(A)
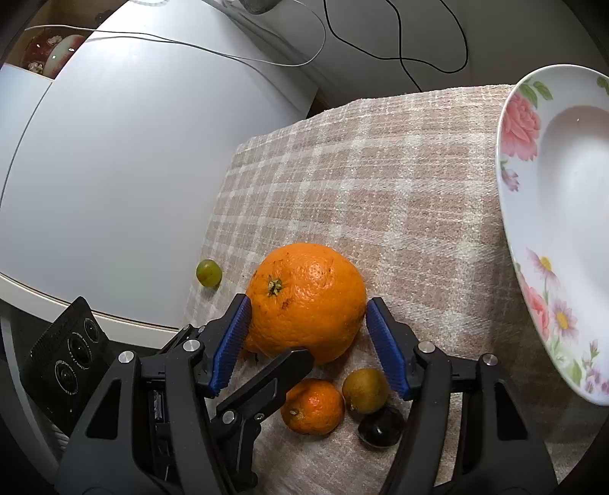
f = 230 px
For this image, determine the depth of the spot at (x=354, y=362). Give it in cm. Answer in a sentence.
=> Looking through the camera, the spot at (x=354, y=362) is about 13.1 centimeters away.
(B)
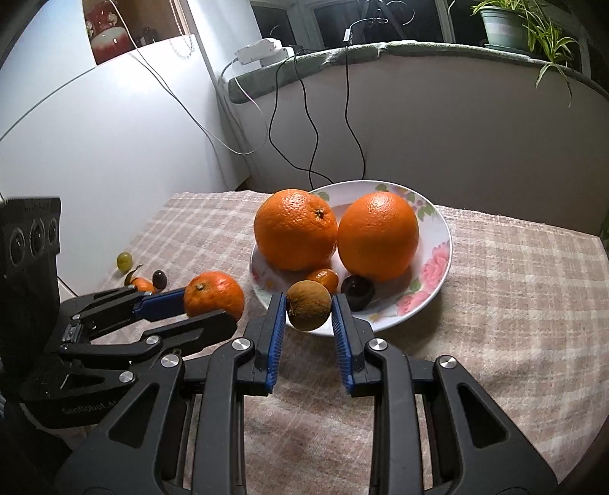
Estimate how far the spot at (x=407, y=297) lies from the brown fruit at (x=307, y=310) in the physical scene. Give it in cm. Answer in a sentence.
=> The spot at (x=407, y=297) lies at a distance from the brown fruit at (x=307, y=310) of about 8.0 centimeters.
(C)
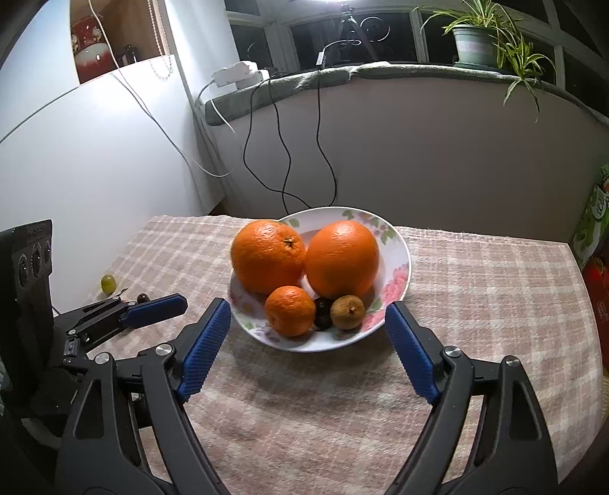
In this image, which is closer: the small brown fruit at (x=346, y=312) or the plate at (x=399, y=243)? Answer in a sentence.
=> From the camera's viewpoint, the closer of the small brown fruit at (x=346, y=312) and the plate at (x=399, y=243) is the small brown fruit.
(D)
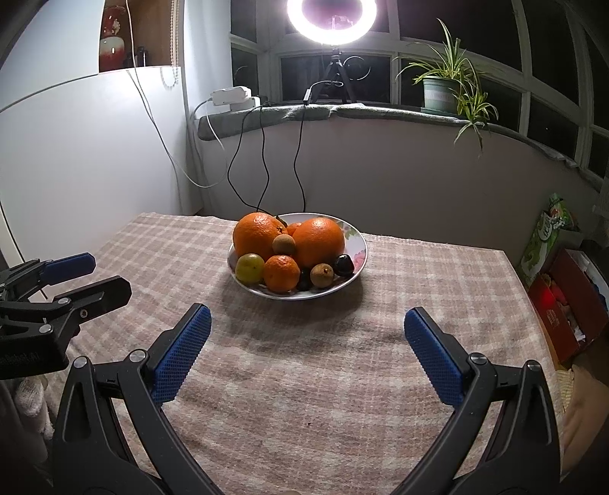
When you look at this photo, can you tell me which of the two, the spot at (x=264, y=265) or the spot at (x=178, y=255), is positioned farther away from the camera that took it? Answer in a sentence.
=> From the camera's viewpoint, the farther of the spot at (x=264, y=265) and the spot at (x=178, y=255) is the spot at (x=178, y=255).
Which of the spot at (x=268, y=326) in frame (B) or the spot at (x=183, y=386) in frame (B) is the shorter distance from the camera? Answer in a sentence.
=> From the camera's viewpoint, the closer of the spot at (x=268, y=326) in frame (B) and the spot at (x=183, y=386) in frame (B) is the spot at (x=183, y=386) in frame (B).
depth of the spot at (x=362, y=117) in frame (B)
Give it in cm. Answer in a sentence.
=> Seen from the camera, the spot at (x=362, y=117) in frame (B) lies at a depth of 45.9 centimeters.
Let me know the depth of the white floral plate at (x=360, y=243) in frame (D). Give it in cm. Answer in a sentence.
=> The white floral plate at (x=360, y=243) in frame (D) appears at a camera distance of 30.1 centimeters.
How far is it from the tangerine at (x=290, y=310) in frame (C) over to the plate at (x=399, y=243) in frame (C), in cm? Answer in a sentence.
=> The straight-line distance between the tangerine at (x=290, y=310) in frame (C) and the plate at (x=399, y=243) in frame (C) is 12.4 centimeters.
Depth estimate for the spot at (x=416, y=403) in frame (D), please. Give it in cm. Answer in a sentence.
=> The distance between the camera and the spot at (x=416, y=403) in frame (D) comes out to 15.0 centimeters.
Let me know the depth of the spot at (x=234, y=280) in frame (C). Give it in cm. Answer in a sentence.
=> Measured from the camera, the spot at (x=234, y=280) in frame (C) is 22.9 centimeters away.
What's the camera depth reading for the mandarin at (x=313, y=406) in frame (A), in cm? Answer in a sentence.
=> From where the picture was taken, the mandarin at (x=313, y=406) in frame (A) is about 10.8 centimeters away.
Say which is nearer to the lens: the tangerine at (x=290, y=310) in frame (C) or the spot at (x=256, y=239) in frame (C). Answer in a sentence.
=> Out of the tangerine at (x=290, y=310) in frame (C) and the spot at (x=256, y=239) in frame (C), closest to the camera is the tangerine at (x=290, y=310) in frame (C).
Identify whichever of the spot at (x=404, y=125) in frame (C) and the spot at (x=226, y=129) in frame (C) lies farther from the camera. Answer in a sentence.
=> Of the spot at (x=404, y=125) in frame (C) and the spot at (x=226, y=129) in frame (C), the more distant from the viewpoint is the spot at (x=226, y=129) in frame (C).
